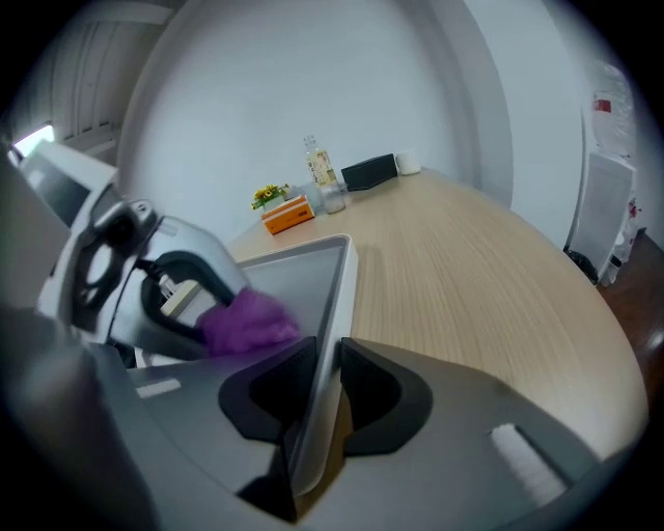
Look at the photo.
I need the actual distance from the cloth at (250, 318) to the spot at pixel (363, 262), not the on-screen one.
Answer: roughly 15.2 centimetres
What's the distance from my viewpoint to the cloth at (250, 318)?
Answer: 7.9 centimetres or so.
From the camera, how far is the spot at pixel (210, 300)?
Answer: Estimated at 25.2 centimetres.
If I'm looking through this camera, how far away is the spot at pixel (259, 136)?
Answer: Roughly 66.2 centimetres from the viewpoint.
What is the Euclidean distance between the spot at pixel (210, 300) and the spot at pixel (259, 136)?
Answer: That's roughly 87.4 centimetres.
